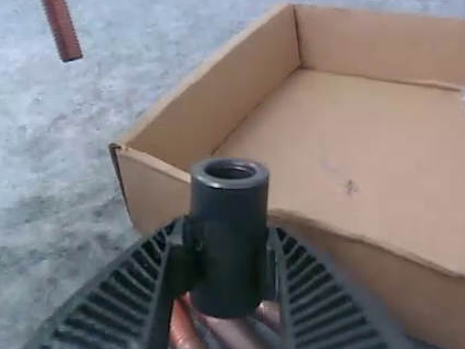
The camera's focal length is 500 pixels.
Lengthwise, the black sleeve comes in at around 0.037 m.
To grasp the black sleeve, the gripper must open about 0.020 m.
